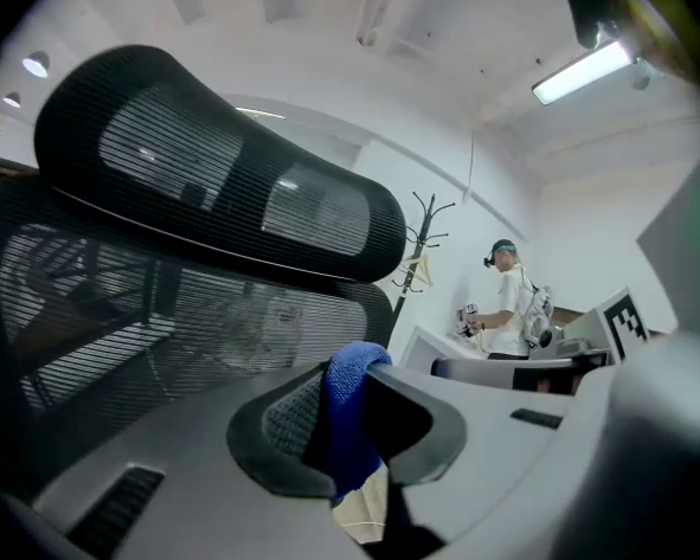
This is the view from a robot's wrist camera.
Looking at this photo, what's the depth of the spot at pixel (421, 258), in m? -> 1.154m.
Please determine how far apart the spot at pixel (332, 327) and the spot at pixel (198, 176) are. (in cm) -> 21.8cm.
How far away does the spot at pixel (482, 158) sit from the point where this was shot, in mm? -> 1474mm.
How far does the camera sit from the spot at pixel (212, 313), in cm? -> 13.3cm.
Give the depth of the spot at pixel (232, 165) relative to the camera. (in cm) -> 12.2cm.
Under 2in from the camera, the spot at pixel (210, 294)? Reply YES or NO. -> NO.
